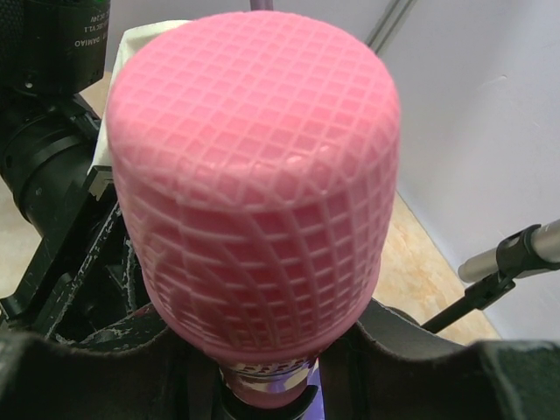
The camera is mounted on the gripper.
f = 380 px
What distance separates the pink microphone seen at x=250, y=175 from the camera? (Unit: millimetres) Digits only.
47
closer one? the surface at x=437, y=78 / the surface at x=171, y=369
surface at x=171, y=369
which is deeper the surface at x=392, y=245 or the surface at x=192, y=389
surface at x=392, y=245
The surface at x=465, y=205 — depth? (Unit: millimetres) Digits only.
660
